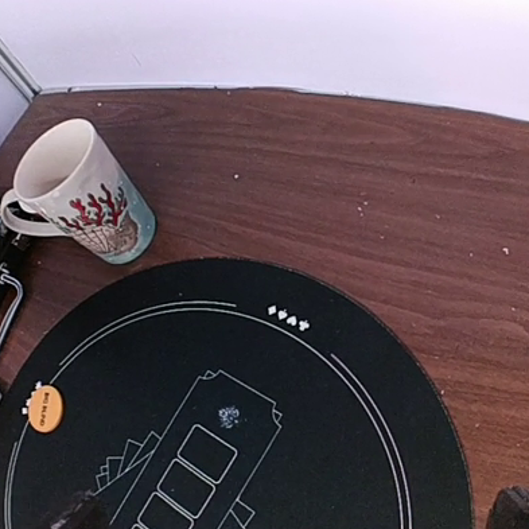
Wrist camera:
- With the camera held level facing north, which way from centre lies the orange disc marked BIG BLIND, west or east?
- west
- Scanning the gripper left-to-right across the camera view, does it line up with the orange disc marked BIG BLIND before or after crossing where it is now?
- before
